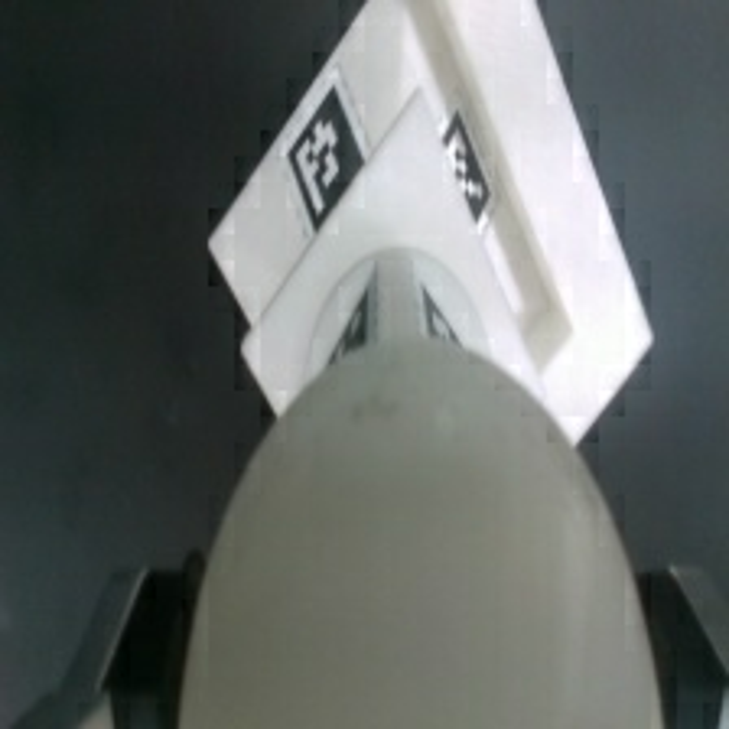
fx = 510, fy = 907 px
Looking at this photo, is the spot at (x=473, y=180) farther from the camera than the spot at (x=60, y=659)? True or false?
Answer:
false
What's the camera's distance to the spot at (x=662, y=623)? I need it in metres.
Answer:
0.087 m
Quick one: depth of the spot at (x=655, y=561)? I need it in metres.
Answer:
0.218 m
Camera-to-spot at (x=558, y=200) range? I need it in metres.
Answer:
0.158 m
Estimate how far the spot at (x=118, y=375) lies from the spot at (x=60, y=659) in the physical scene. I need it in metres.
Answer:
0.076 m
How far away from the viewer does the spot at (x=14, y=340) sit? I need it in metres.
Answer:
0.187 m
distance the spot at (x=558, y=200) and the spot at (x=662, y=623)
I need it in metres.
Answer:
0.088 m
